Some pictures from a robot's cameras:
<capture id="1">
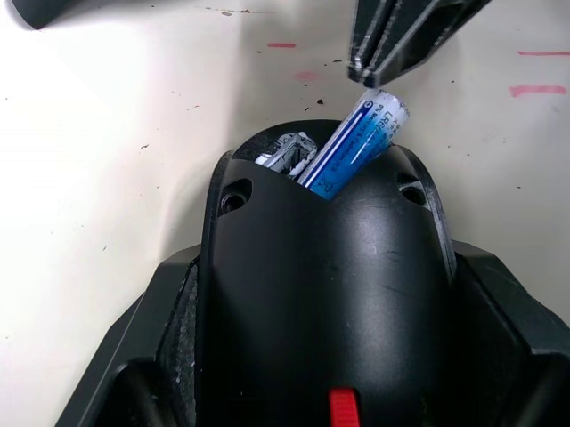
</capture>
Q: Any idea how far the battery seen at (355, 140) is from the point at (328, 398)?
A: Approximately 0.060 m
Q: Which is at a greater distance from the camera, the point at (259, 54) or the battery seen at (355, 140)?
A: The point at (259, 54)
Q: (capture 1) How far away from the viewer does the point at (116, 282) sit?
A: Approximately 0.106 m
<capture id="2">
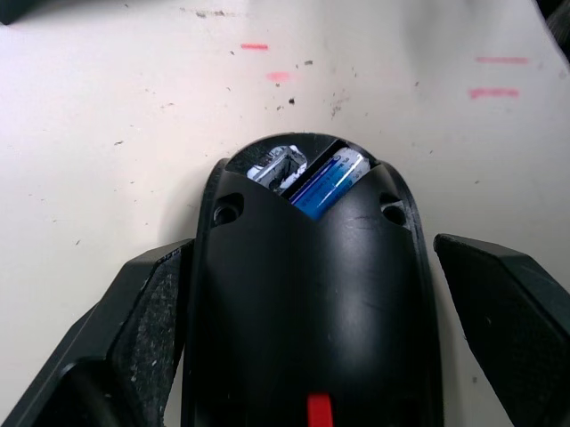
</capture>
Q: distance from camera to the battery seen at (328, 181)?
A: Approximately 0.100 m
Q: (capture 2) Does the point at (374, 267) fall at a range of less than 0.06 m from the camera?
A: No
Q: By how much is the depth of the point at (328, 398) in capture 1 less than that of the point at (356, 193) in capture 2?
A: 0.032 m
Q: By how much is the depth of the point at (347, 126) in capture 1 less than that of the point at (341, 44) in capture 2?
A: 0.073 m
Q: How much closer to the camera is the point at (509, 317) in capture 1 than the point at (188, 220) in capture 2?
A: 0.058 m
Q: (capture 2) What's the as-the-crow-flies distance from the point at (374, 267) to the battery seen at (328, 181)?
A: Approximately 0.028 m
